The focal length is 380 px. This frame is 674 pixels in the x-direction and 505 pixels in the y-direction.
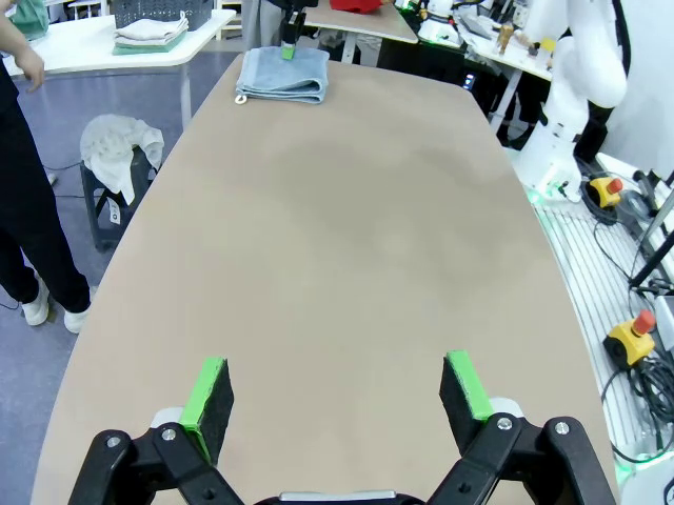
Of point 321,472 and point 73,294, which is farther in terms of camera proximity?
point 73,294

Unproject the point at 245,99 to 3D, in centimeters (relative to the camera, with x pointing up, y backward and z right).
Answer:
(30.7, -67.2, -17.0)

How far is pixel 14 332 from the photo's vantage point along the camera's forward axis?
1.126m

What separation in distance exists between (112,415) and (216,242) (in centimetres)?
23.0

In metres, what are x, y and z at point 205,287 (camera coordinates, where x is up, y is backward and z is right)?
(-0.030, -0.396, -0.139)

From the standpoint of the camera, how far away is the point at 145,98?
7.629 ft

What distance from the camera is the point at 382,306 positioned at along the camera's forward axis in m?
0.416

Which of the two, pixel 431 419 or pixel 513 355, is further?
pixel 513 355

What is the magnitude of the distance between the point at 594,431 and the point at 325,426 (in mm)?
313

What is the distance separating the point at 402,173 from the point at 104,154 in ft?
3.709

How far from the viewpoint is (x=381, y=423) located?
1.080 feet

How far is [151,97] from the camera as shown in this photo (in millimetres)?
2340

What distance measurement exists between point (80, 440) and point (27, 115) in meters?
3.054

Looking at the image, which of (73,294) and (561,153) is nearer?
(561,153)

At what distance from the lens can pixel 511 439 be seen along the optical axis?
0.281ft

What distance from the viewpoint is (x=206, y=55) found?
2.906 meters

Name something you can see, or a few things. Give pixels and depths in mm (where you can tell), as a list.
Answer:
- small folded towel (282, 76): 723 mm
- dark mesh basket (154, 9)

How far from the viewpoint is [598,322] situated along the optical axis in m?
0.637
